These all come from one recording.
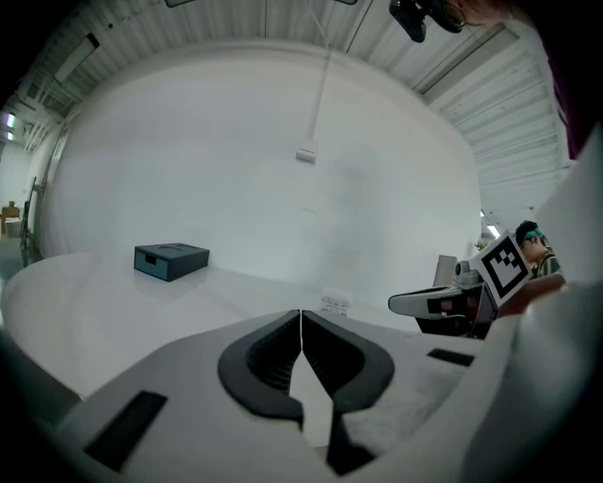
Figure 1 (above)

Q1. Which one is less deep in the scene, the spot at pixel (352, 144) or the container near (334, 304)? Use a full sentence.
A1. When the spot at pixel (352, 144) and the container near (334, 304) are compared by distance to the camera, the closer is the container near (334, 304).

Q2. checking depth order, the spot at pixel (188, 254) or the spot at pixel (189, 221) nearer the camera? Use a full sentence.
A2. Between the spot at pixel (188, 254) and the spot at pixel (189, 221), the one more in the foreground is the spot at pixel (188, 254).

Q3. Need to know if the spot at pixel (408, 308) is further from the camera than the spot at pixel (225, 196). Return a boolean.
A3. False

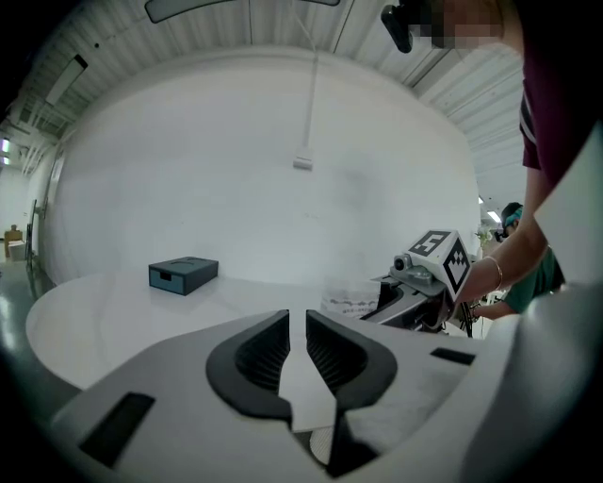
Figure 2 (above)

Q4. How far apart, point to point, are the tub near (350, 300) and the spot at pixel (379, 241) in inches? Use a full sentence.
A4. From the tub near (350, 300) to the spot at pixel (379, 241) it is 25.1 in.

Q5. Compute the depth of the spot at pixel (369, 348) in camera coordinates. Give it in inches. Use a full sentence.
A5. Relative to the camera, the spot at pixel (369, 348) sits at a depth of 1.9 in.

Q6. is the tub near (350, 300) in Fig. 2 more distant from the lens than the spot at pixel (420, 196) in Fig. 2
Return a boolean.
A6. False

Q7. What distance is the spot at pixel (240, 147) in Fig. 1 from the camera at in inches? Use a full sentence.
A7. The spot at pixel (240, 147) in Fig. 1 sits 21.3 in from the camera.

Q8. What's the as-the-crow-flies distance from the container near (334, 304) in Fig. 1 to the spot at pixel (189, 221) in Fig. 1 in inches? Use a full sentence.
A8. The spot at pixel (189, 221) in Fig. 1 lies at a distance from the container near (334, 304) in Fig. 1 of about 24.9 in.

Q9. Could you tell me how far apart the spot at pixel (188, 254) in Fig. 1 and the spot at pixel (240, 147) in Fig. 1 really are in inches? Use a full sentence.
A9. The direct distance between the spot at pixel (188, 254) in Fig. 1 and the spot at pixel (240, 147) in Fig. 1 works out to 19.4 in.

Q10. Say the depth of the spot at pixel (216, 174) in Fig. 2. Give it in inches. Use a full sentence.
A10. The camera's distance to the spot at pixel (216, 174) in Fig. 2 comes out to 22.2 in.

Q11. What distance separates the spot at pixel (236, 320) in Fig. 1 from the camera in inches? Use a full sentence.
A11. In camera coordinates, the spot at pixel (236, 320) in Fig. 1 has a depth of 10.0 in.

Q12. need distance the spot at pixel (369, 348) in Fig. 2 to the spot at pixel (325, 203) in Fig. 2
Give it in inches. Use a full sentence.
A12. Going straight from the spot at pixel (369, 348) in Fig. 2 to the spot at pixel (325, 203) in Fig. 2 covers 24.9 in.

